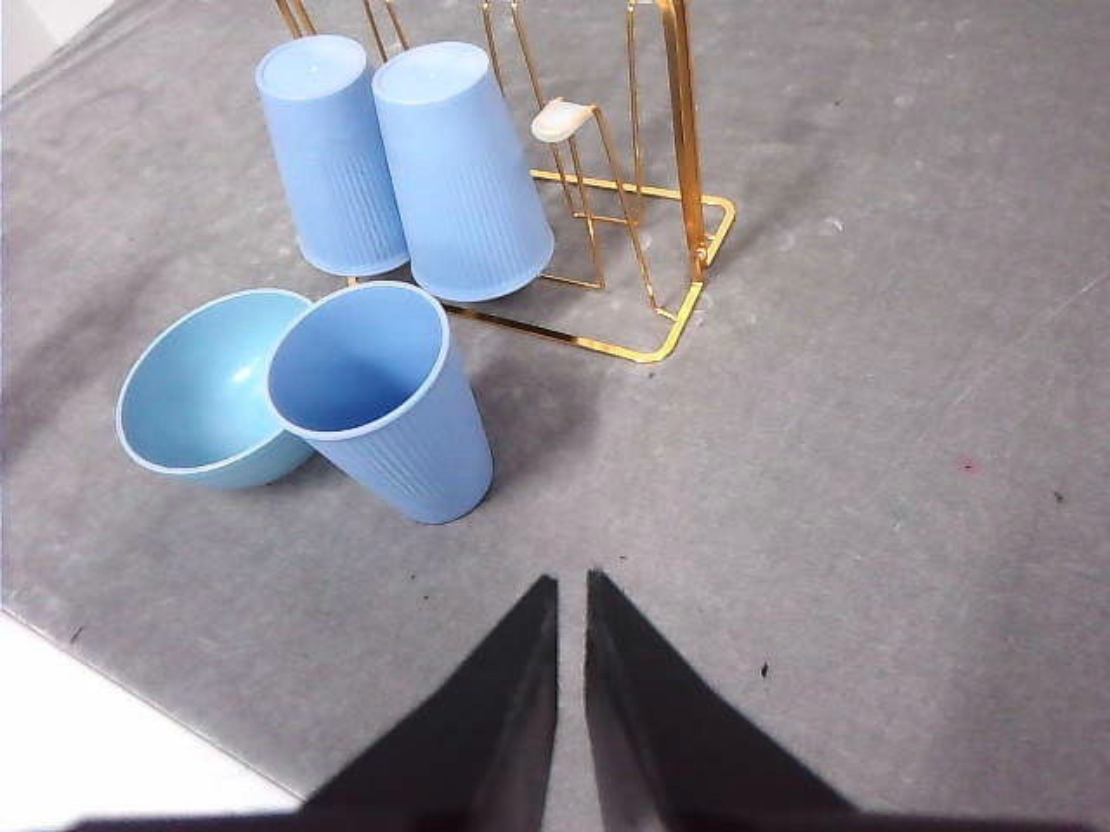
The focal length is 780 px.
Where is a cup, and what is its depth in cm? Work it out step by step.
Location: (368, 382)
Opposite edges: (299, 319), (491, 459)
Size in pixels = sqrt((491 - 299)^2 + (459 - 319)^2) = 238 px
Real size ≈ 11.2 cm
Depth = focal length * real size / size in pixels = 780 * 11.2 / 238 = 36.7 cm
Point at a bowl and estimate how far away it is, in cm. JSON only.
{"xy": [195, 416], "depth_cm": 45.1}
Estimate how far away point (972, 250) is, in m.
0.424
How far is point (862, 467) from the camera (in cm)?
36.9
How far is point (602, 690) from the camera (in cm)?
9.8
